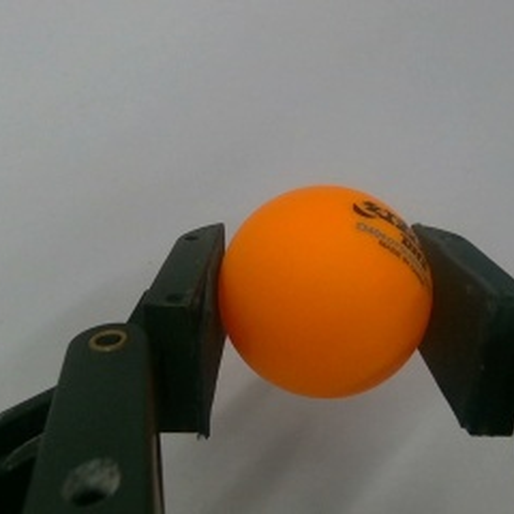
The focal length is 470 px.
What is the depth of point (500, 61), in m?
0.228
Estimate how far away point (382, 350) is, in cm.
8.3
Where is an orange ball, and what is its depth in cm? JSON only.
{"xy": [324, 273], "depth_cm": 8.0}
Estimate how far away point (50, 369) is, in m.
0.136
